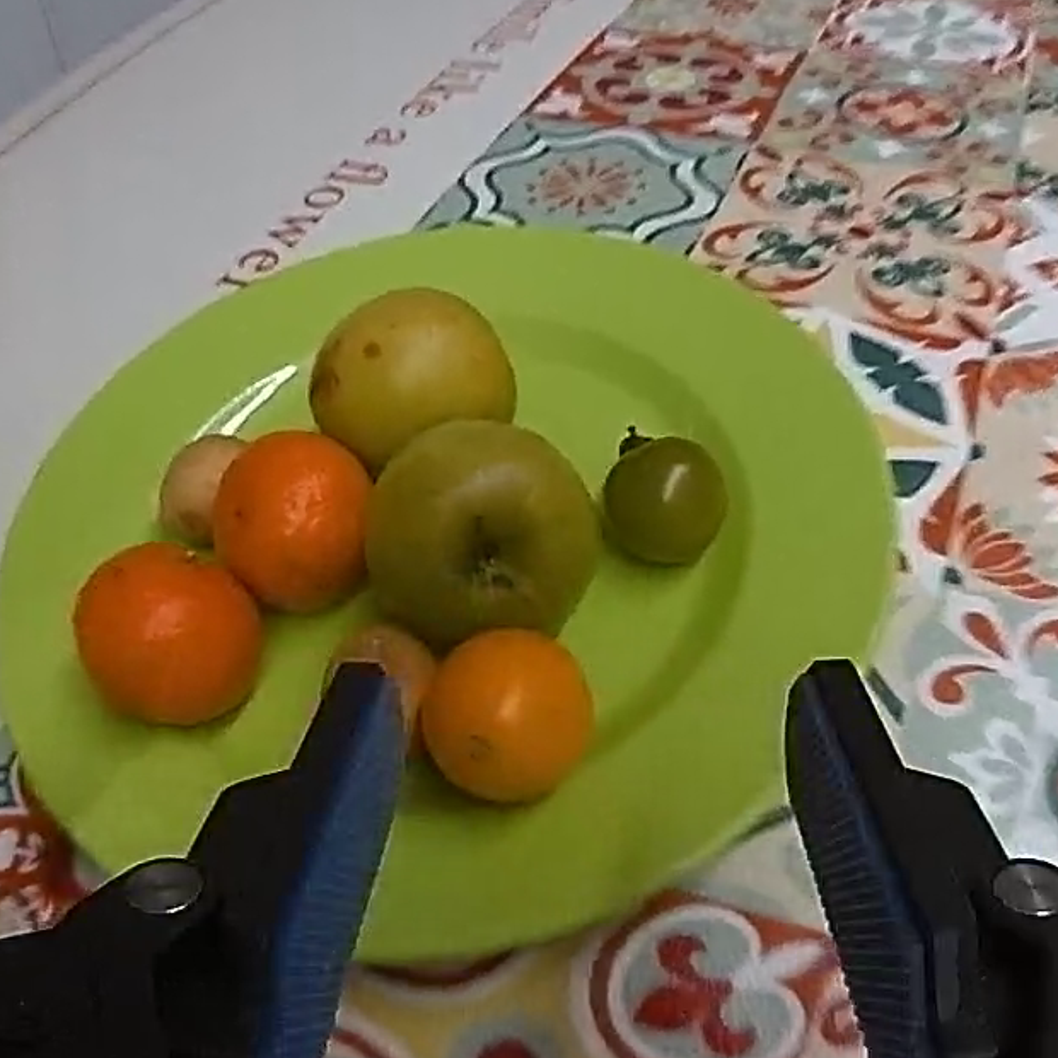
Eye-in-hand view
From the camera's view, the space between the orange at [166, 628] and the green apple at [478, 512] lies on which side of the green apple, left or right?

left

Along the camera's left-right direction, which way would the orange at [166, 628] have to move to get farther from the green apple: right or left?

left

